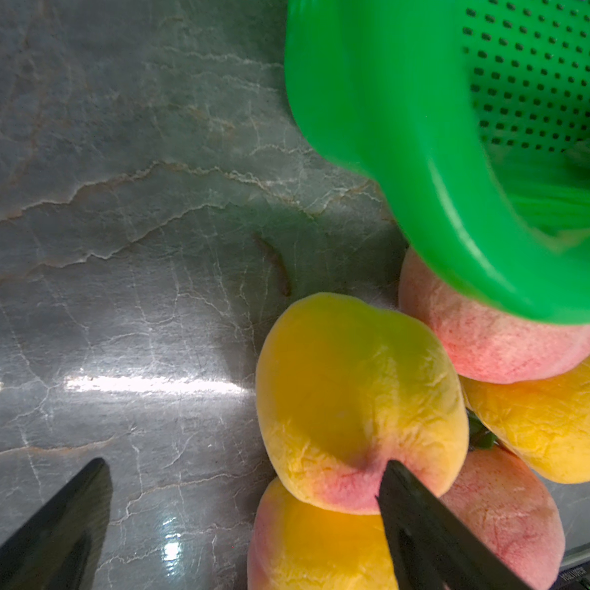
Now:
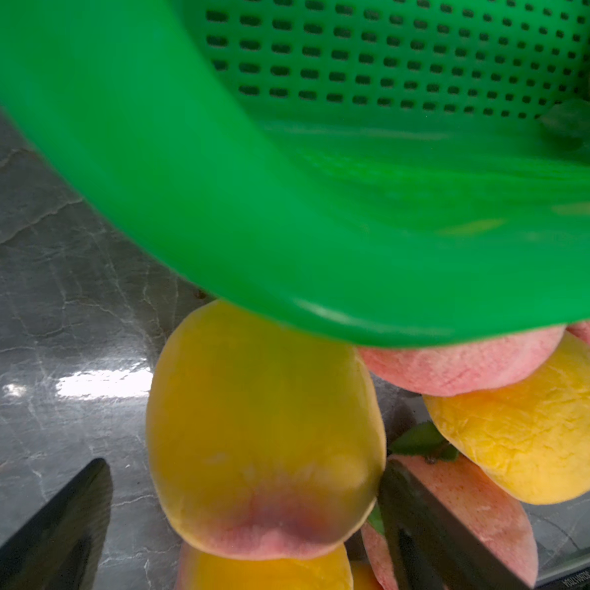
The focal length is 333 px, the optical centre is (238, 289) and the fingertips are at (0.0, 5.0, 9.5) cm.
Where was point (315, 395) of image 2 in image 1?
[421, 372]
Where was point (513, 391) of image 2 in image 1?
[552, 384]
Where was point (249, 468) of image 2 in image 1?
[368, 423]
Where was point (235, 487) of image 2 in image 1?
[354, 439]
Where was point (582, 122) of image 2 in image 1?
out of view
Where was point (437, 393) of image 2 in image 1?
[500, 380]
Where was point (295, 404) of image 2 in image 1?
[405, 379]
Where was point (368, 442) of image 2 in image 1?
[455, 415]
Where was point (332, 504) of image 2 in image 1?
[431, 461]
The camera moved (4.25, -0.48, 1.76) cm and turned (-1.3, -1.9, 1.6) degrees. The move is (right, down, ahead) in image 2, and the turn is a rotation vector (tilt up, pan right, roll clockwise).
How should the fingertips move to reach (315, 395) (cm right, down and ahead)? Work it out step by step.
Match in image 1: (421, 372)
Lens distortion: small
With the camera's turn undone = (421, 372) rotated by (1.3, 1.9, -1.6) degrees = (437, 360)
Disparity in x = 437 - 315 = 122 px
Pixels from centre = 437 - 238 = 199 px
Depth = (focal length * move right - pixels from centre * move ahead) / disparity = (333 * 4.25 - 199 * 1.76) / 122 = (1415.25 - 350.24) / 122 = 1065.01 / 122 = 8.7 cm
Right of the camera ~ 2.0 cm
Down from the camera ~ 2.6 cm
Offset = (right, down, depth) - fingertips = (2.0, 2.6, 8.7) - (0.0, 5.0, 9.5) = (2.0, -2.4, -0.8) cm
Between the fingers? no
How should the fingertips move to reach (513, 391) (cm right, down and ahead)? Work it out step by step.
Match in image 1: (552, 384)
Lens distortion: small
With the camera's turn undone = (552, 384) rotated by (1.3, 1.9, -1.6) degrees = (574, 370)
Disparity in x = 574 - 513 = 61 px
Pixels from centre = 574 - 238 = 336 px
Depth = (focal length * move right - pixels from centre * move ahead) / disparity = (333 * 4.25 - 336 * 1.76) / 61 = (1415.25 - 591.36) / 61 = 823.89 / 61 = 13.5 cm
Right of the camera ~ 11.1 cm
Down from the camera ~ 3.9 cm
Offset = (right, down, depth) - fingertips = (11.1, 3.9, 13.5) - (0.0, 5.0, 9.5) = (11.1, -1.1, 4.0) cm
Between the fingers? no
